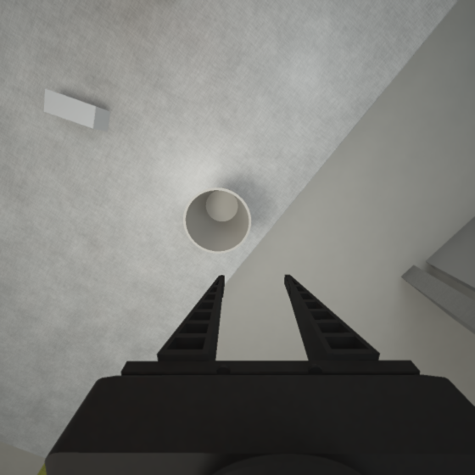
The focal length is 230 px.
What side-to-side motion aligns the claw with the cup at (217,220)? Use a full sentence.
Measured sideways from the fingers, the position of the cup at (217,220) is 0.052 m to the left.
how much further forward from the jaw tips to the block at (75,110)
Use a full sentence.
Looking down the gripper's axis, the fingertips are behind the block at (75,110) by 0.205 m.
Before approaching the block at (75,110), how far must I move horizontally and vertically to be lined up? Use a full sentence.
Lining up the fingers on the block at (75,110) means moving them 0.243 m to the left and 0.153 m up.
